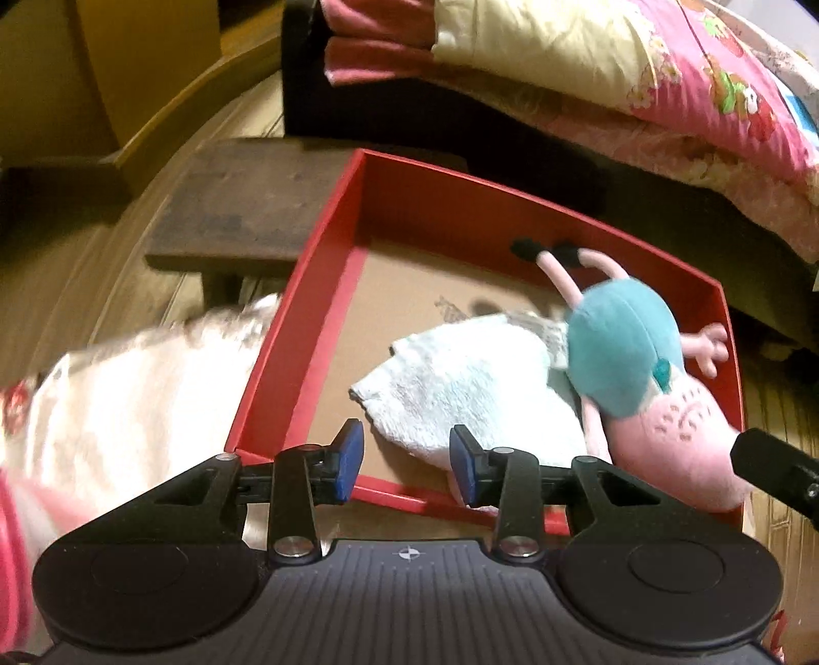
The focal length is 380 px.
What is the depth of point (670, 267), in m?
0.217
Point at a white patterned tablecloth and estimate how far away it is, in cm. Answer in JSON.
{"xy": [117, 388], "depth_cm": 18.7}
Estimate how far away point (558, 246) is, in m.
0.235
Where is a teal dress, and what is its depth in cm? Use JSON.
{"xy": [628, 359], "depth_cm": 17.0}
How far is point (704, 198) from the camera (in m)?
0.314
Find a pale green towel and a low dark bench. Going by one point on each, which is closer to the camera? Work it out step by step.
Pale green towel: at (461, 377), depth ≈ 18.9 cm
Low dark bench: at (246, 204), depth ≈ 27.4 cm
Depths: 18.9 < 27.4
Closer: pale green towel
